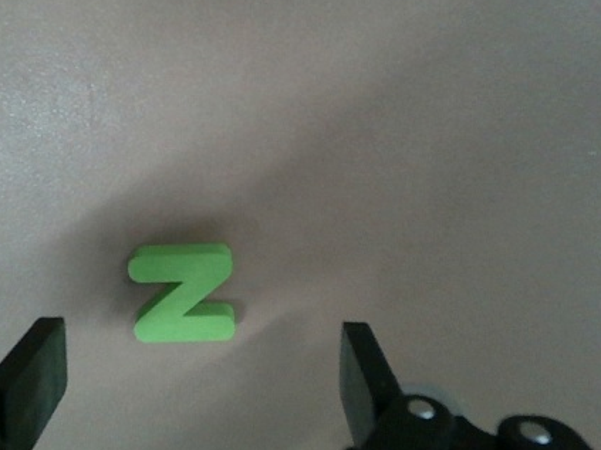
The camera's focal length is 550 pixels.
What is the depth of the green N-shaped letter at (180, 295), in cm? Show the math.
Actual size ≈ 3.1 cm
Edges: (179, 245), (182, 341)
Size in the image = √((182 − 179)² + (341 − 245)²) = 96 px
Distance from the camera = focal length × actual size ÷ size in the image = 550 × 3.1 ÷ 96 = 17.8 cm
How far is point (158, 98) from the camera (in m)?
0.16
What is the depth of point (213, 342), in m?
0.18
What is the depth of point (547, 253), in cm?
17.8
